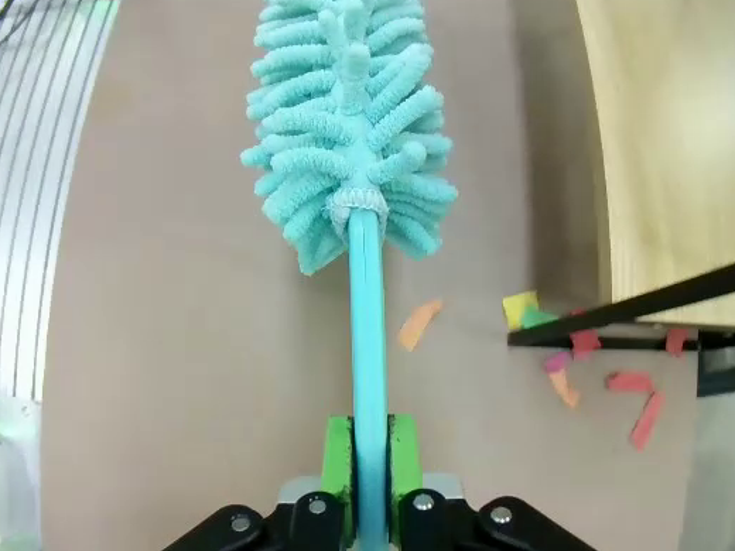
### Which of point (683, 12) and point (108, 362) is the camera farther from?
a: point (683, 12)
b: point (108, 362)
b

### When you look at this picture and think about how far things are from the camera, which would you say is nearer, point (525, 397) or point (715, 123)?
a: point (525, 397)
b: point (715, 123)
b

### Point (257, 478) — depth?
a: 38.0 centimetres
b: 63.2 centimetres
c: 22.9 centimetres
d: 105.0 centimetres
a

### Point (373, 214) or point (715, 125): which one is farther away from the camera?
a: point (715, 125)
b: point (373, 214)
a

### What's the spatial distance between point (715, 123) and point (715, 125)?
0.1 centimetres

